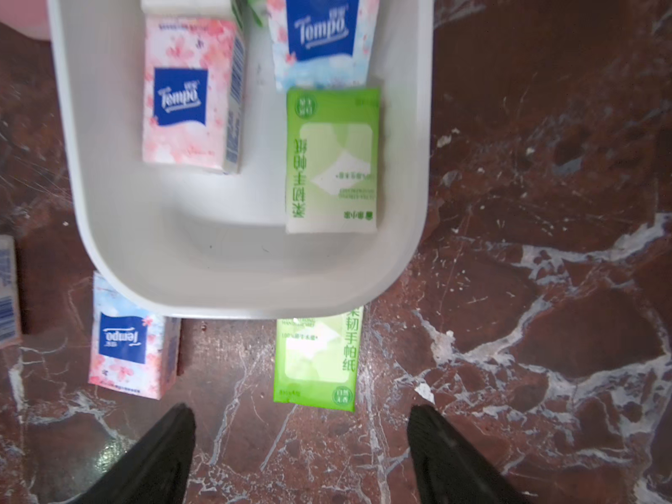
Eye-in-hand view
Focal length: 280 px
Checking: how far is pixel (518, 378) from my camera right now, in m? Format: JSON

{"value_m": 0.212}

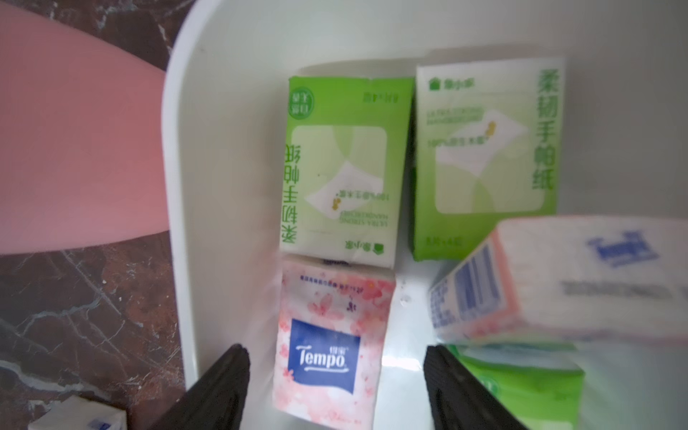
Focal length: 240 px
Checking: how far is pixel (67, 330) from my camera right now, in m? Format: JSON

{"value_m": 0.175}

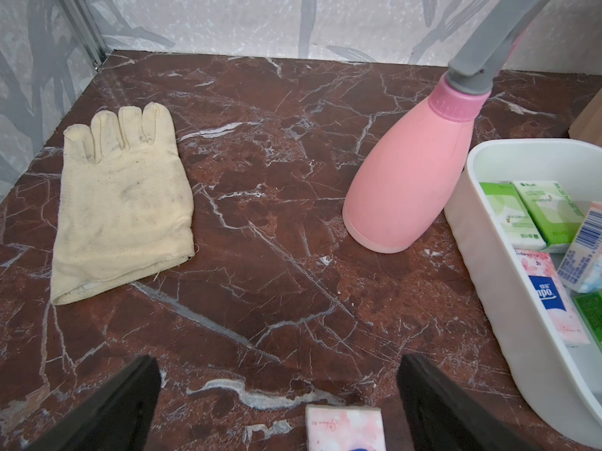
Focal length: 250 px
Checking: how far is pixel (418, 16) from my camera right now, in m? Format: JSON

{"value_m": 0.439}

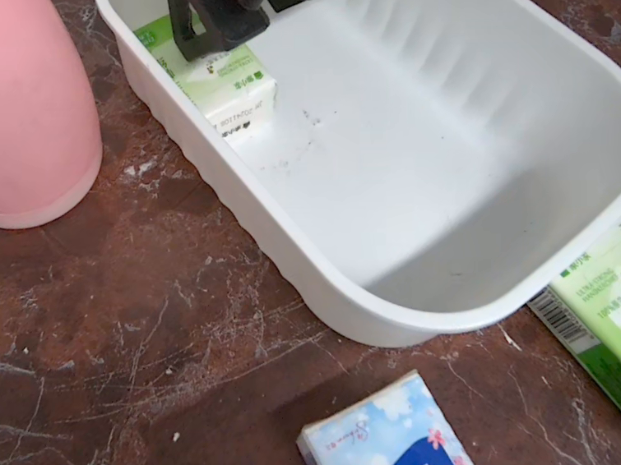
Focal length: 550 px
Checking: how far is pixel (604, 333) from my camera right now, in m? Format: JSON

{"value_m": 0.260}

